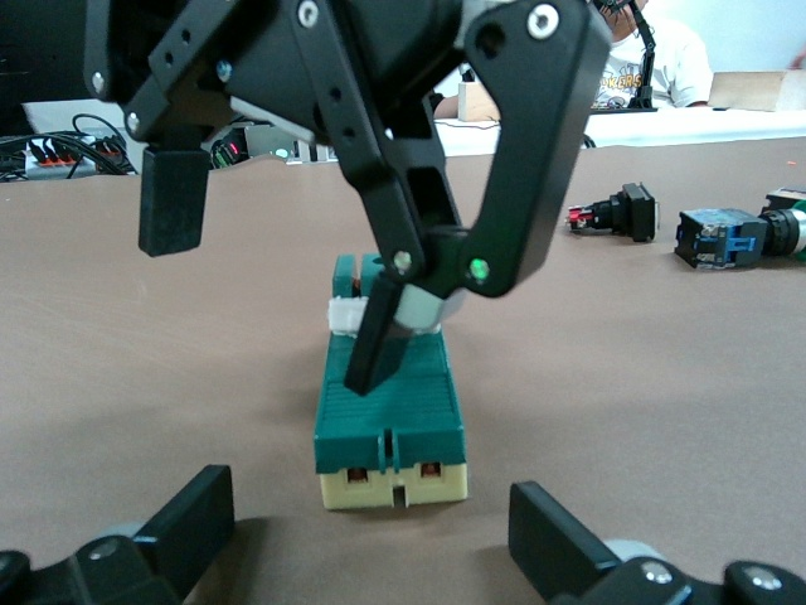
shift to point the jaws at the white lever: Left 0in, up 2in
